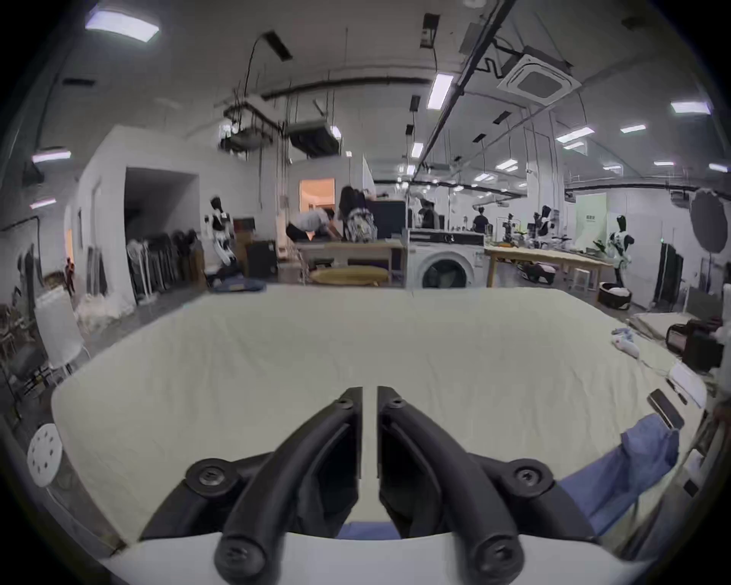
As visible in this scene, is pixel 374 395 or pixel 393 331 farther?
pixel 393 331

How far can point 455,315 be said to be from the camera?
736mm

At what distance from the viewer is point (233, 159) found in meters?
4.42

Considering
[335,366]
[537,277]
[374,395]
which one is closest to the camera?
[374,395]

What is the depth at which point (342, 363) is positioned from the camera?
0.47 meters

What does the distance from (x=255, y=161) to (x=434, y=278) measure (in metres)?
6.43

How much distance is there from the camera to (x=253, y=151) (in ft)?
16.44

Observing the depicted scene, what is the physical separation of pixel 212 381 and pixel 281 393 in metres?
0.16

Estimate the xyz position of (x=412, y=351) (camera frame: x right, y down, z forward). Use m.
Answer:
(0.117, 0.146, 0.525)

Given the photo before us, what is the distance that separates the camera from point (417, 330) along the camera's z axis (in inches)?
24.94

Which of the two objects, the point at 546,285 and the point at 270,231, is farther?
the point at 270,231

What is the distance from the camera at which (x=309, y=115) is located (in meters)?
5.66

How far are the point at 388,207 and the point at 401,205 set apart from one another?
0.640ft

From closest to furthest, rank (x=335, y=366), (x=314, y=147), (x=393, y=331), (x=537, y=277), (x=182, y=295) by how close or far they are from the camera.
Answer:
1. (x=335, y=366)
2. (x=393, y=331)
3. (x=182, y=295)
4. (x=537, y=277)
5. (x=314, y=147)

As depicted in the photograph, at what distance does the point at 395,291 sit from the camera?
101.8 centimetres

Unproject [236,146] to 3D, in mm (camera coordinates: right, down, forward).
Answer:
(-3520, -4000, 4327)

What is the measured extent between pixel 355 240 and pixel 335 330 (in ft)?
4.04

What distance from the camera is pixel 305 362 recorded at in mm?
469

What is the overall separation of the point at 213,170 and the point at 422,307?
5.73m

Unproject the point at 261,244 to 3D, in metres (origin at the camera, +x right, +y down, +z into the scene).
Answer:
(-1.926, -0.902, 3.640)

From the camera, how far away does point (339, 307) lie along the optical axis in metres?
0.81

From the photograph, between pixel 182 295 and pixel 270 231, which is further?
pixel 270 231

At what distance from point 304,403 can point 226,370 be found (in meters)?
0.21
